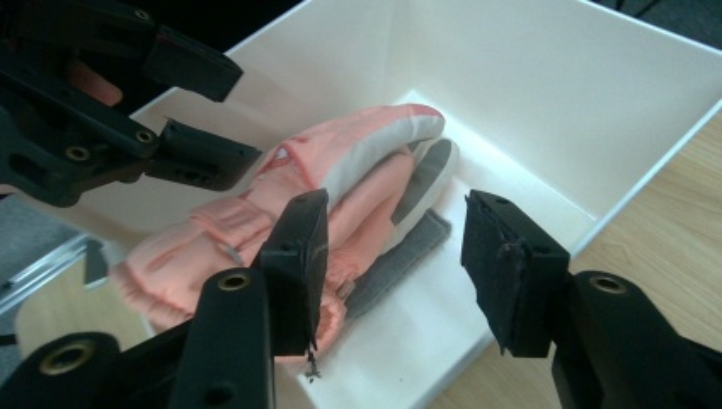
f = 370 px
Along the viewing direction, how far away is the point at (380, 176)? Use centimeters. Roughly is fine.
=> 21 cm
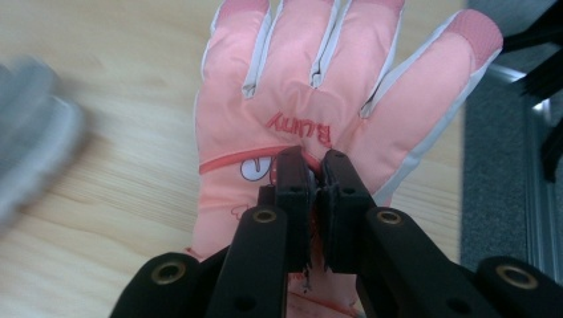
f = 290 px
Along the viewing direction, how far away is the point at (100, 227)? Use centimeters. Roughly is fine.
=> 17 cm
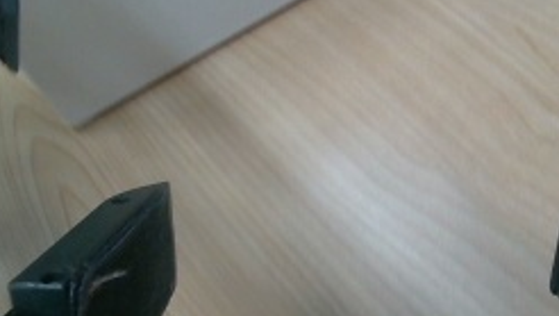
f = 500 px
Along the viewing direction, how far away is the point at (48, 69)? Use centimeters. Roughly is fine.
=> 23 cm
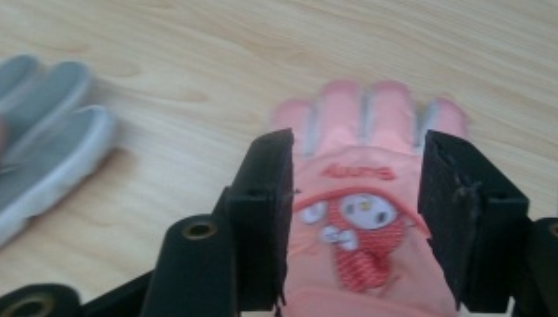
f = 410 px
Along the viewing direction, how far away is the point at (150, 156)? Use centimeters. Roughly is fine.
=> 24 cm
